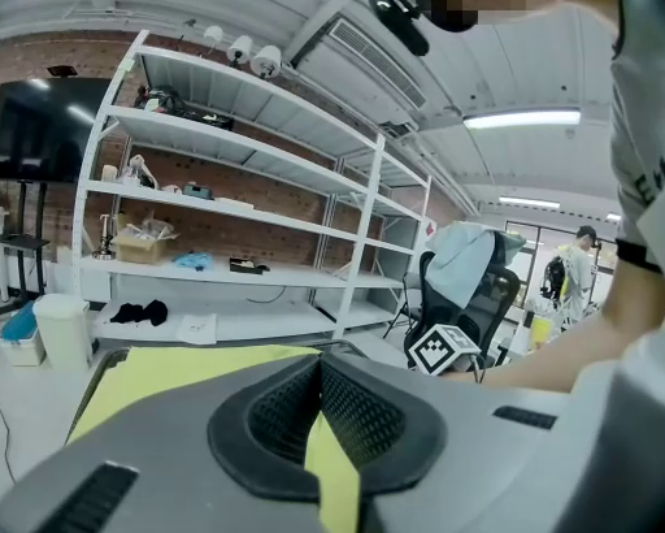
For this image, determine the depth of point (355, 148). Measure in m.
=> About 1.713 m.
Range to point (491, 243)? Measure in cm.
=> 72.0 cm or so.
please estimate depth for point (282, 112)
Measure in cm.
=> Close to 123.5 cm.
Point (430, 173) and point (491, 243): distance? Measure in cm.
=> Roughly 303.2 cm in a straight line.
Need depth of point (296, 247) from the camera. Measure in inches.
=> Depth: 81.3 in.
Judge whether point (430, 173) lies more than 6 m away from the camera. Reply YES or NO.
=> NO
